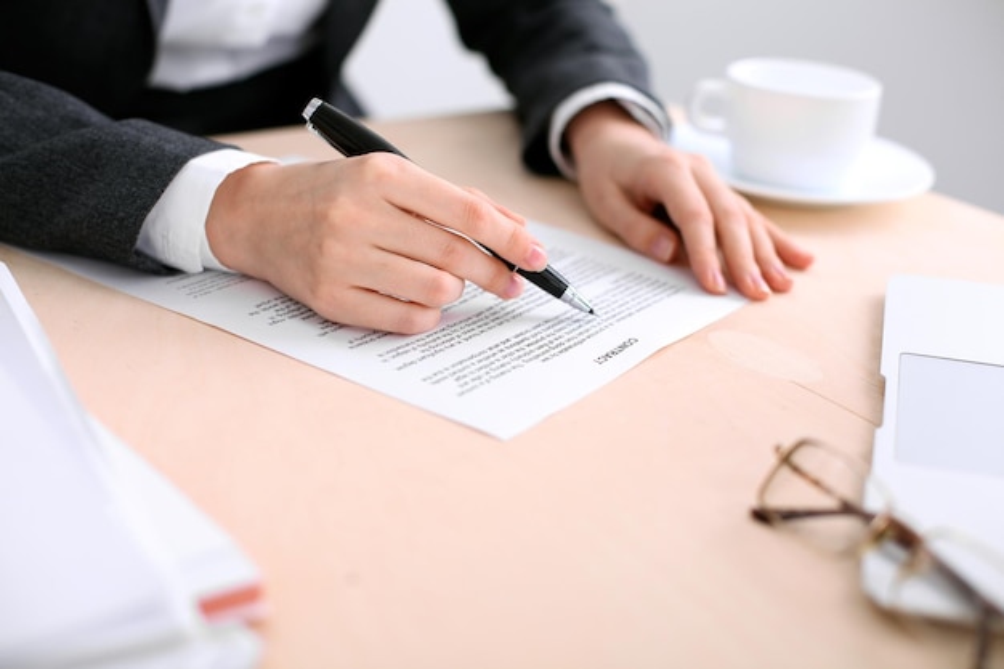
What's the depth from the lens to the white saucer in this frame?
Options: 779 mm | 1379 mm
779 mm
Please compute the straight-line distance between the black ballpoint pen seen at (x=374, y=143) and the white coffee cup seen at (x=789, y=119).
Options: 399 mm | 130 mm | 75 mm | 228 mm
228 mm
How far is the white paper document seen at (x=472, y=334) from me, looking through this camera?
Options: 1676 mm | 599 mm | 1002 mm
599 mm
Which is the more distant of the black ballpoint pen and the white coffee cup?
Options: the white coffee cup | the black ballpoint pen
the white coffee cup
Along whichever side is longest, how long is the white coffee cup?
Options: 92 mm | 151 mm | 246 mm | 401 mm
92 mm
